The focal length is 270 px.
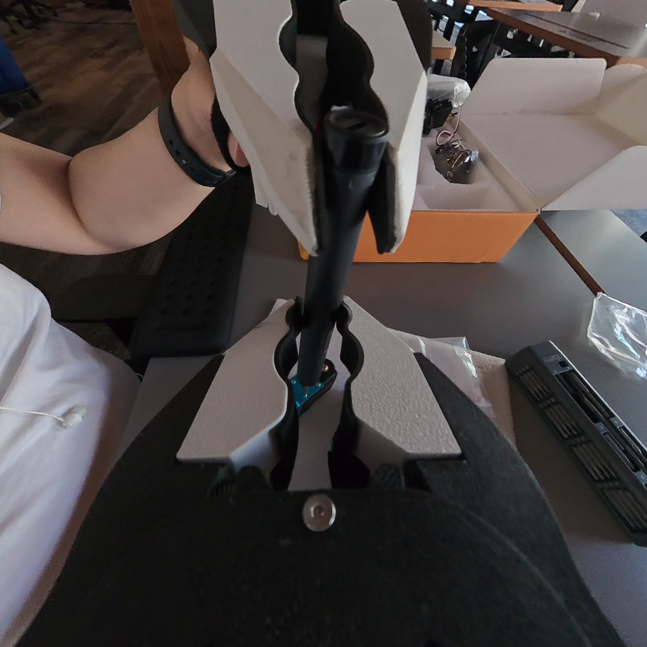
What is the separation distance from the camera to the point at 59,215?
280 millimetres

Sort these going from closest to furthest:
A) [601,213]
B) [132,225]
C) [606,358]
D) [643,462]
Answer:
[643,462] < [132,225] < [606,358] < [601,213]

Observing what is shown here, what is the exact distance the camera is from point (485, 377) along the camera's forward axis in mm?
298

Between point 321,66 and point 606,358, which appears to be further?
point 606,358

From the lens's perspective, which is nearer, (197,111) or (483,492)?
(483,492)

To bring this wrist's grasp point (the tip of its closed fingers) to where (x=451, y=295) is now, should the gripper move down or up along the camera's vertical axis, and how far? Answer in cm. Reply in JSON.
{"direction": "up", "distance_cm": 2.5}

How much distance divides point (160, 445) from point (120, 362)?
13.08 inches

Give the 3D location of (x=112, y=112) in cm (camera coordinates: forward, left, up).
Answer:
(238.0, 185.1, 185.1)

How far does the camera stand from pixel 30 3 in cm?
388.7

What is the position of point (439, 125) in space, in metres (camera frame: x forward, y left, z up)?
(0.509, -0.218, 0.371)

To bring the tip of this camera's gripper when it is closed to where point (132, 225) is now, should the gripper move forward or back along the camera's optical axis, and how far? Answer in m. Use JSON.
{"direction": "forward", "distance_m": 0.134}

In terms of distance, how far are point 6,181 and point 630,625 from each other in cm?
61.0

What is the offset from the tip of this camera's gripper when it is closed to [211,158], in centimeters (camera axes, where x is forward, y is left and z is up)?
(4.8, 8.2, 10.9)

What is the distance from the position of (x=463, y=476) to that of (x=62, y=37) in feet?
20.964

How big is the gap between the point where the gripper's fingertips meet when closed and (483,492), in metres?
0.114

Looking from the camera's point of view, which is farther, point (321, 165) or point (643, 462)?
point (643, 462)

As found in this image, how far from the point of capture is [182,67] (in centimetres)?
189.1

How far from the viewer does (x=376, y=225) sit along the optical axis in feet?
0.269

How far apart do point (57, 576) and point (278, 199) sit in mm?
333

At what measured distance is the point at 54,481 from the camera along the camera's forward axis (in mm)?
221

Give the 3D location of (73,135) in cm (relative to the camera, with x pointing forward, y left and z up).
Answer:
(209.5, 193.1, 145.2)

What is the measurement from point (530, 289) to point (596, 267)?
0.141 meters

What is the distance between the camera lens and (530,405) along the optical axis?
0.933 ft

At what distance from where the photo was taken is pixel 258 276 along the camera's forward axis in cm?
36.8

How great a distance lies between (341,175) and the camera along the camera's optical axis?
7.0cm

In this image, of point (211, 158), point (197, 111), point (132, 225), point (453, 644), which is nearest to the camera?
point (453, 644)

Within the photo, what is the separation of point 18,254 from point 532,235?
83.44 inches
